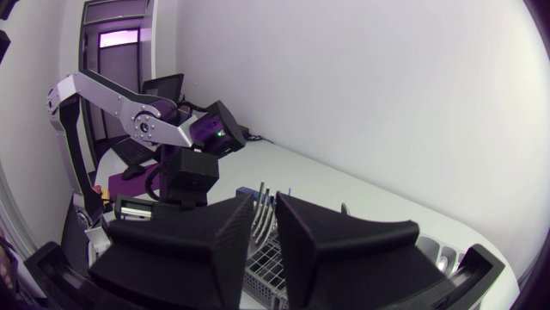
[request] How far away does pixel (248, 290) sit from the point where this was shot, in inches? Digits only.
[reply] 11.9
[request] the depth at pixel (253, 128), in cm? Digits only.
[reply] 129.5
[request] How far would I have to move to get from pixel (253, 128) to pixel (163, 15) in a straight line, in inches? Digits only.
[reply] 94.5
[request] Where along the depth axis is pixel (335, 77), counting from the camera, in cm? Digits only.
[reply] 75.9
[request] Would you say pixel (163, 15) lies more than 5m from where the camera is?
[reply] No.
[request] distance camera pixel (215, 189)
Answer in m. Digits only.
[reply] 0.697
